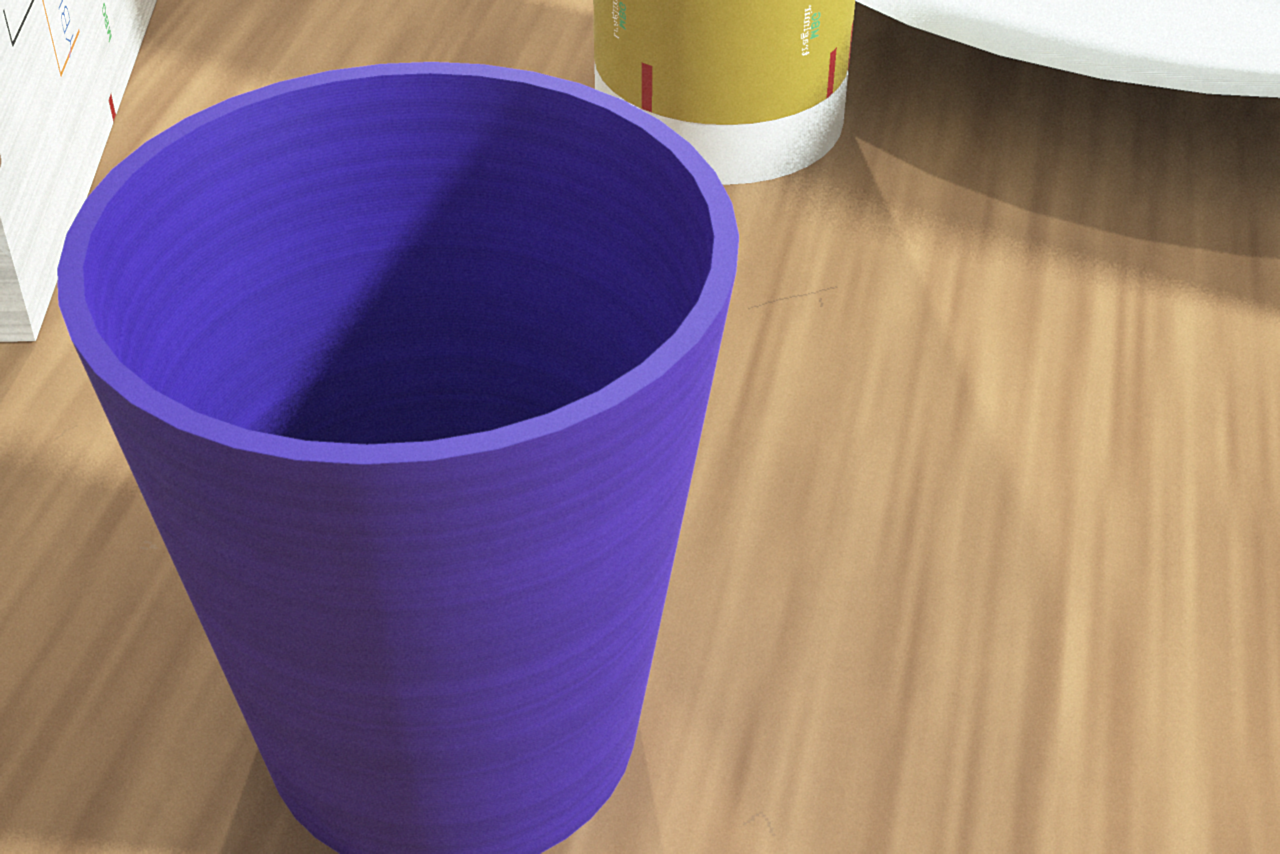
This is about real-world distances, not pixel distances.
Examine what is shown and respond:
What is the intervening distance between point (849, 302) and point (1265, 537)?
0.093 meters

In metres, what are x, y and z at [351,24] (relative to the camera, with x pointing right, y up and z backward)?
(-0.071, 0.099, -0.441)

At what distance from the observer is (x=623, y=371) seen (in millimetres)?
257

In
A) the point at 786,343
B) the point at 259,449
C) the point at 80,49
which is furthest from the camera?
the point at 80,49

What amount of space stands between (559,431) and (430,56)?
0.257 meters

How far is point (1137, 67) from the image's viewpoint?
1.291 ft

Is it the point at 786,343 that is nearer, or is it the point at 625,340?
the point at 625,340

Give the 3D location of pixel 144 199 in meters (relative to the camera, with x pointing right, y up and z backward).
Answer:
(-0.063, 0.029, -0.230)

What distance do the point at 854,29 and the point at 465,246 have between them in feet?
0.682

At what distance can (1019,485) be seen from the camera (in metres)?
0.319

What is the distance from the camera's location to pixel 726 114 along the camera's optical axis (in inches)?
14.87

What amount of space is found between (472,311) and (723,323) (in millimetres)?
62

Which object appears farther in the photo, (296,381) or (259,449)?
(296,381)

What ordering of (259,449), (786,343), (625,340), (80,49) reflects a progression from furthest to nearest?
(80,49) → (786,343) → (625,340) → (259,449)

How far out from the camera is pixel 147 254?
0.232 m

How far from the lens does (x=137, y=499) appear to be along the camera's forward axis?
0.316 m

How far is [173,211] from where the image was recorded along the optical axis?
0.236m

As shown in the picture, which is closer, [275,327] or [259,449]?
[259,449]

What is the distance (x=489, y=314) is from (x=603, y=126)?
0.039m

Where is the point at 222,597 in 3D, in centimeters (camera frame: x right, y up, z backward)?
(-5.1, -2.1, -21.8)

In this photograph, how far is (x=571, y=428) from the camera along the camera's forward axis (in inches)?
7.58

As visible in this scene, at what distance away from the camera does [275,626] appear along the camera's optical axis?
21.6 cm

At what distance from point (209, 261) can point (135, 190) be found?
0.018m
